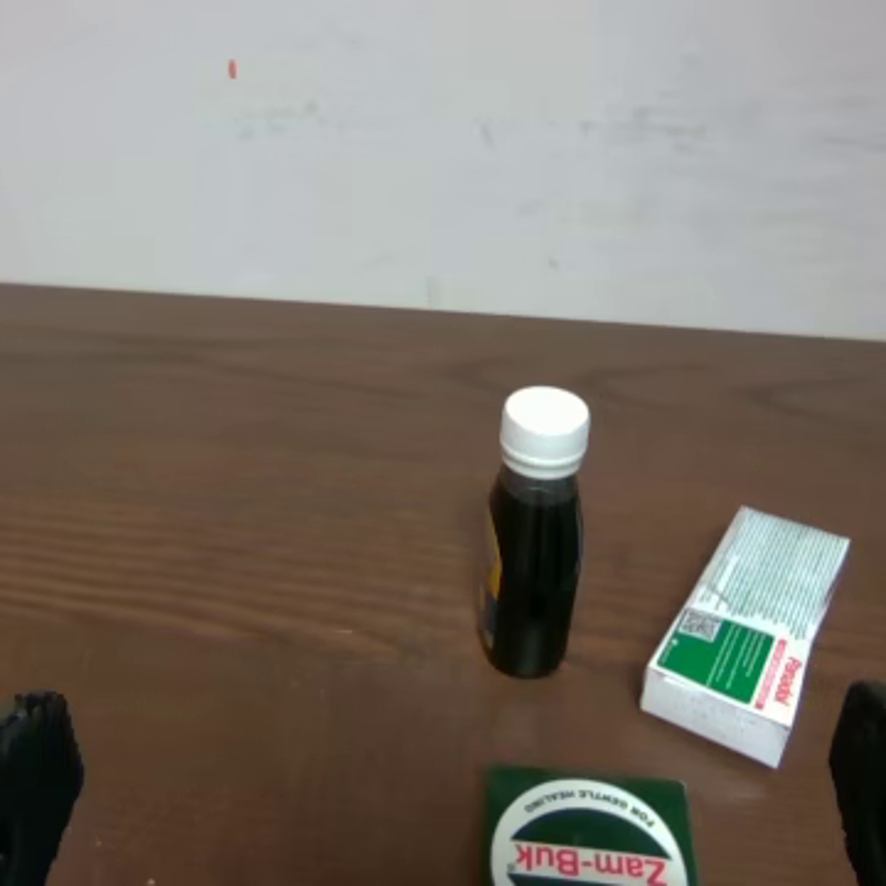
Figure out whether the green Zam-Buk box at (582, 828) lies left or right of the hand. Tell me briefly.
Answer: Hmm, right.
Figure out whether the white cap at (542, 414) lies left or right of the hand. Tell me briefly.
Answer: Hmm, right.
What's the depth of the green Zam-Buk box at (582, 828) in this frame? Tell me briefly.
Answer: Somewhere near 23.6 cm.
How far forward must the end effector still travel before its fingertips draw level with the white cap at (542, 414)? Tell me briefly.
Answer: Around 17.3 cm to go.
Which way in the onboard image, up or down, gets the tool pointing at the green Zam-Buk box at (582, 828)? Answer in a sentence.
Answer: Head down to aim at the green Zam-Buk box at (582, 828).
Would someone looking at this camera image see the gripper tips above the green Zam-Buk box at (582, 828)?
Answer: Yes.
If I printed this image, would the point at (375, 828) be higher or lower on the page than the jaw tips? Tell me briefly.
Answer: In the image, the point at (375, 828) appears lower than the jaw tips.
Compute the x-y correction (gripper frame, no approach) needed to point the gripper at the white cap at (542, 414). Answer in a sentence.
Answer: The in-plane displacement from the gripper axis to the white cap at (542, 414) amounts to 3.6 cm to the right and 3.6 cm down.
